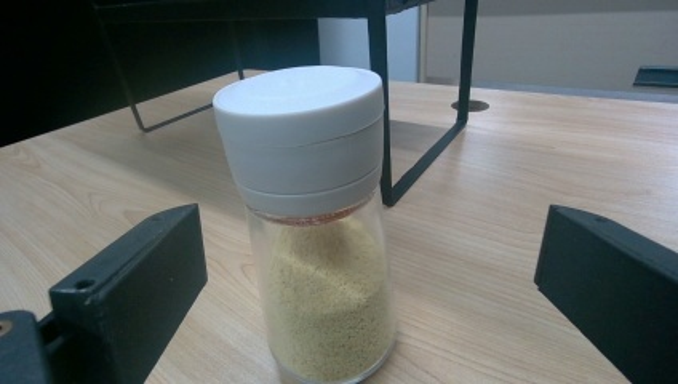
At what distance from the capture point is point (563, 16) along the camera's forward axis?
45.72 inches

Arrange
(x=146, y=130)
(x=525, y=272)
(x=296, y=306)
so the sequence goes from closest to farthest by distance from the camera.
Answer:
(x=296, y=306)
(x=525, y=272)
(x=146, y=130)

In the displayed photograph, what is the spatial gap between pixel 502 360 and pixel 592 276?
0.131 m

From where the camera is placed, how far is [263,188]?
11.5cm

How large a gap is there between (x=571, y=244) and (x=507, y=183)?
271 mm

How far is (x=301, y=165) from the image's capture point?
107mm

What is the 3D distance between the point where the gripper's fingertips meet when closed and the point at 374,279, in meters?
0.047

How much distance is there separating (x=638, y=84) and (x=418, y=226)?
1.315 meters

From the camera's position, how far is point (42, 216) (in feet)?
1.095

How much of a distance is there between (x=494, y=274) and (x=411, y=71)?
5.056 ft

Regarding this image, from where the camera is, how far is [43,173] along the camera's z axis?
416 mm

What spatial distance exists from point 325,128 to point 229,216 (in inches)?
9.14

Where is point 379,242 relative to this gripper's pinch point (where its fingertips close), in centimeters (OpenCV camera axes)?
(0.9, 1.3, 3.5)

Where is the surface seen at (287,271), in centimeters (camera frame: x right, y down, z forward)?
(-2.0, 3.1, 13.7)

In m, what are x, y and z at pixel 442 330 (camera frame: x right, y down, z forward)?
(0.060, 0.079, 0.200)

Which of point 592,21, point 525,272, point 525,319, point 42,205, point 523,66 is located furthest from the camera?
point 523,66

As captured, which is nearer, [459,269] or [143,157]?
[459,269]

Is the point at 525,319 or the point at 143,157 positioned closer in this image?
the point at 525,319

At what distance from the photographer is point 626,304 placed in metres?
0.068

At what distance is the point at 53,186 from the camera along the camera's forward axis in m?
0.385

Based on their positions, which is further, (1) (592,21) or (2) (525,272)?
(1) (592,21)

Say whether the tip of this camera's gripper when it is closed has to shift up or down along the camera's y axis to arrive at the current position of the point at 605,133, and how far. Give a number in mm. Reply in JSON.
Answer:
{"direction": "up", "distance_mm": 78}

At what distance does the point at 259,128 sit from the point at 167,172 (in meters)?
0.342

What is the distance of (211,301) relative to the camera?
22.9cm

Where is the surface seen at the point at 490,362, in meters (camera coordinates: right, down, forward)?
(0.080, 0.089, 0.181)

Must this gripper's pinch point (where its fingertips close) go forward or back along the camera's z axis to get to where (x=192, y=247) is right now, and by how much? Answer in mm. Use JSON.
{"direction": "back", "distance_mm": 23}

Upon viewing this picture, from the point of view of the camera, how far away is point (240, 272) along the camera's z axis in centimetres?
25.0
